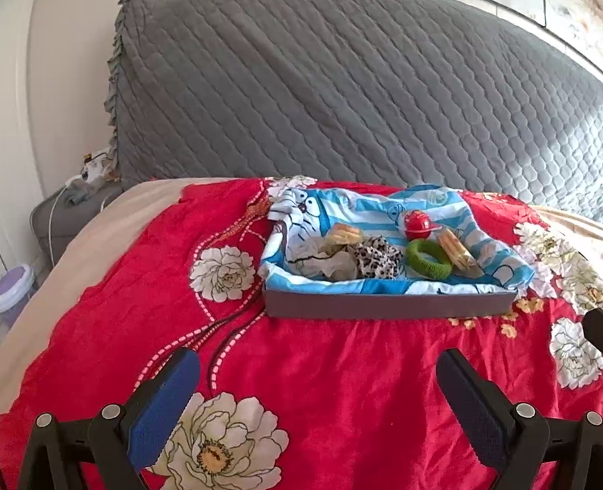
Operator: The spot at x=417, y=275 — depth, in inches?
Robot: Around 13.6in.
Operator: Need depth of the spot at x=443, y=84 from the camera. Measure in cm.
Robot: It's roughly 55.9cm from the lens.
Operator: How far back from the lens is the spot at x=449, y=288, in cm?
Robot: 27.2cm or so.
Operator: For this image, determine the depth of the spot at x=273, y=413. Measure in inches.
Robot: Approximately 8.2in.
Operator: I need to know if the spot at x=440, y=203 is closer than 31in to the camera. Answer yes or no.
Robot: yes
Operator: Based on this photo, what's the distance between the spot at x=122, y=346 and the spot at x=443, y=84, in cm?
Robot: ~79.9cm
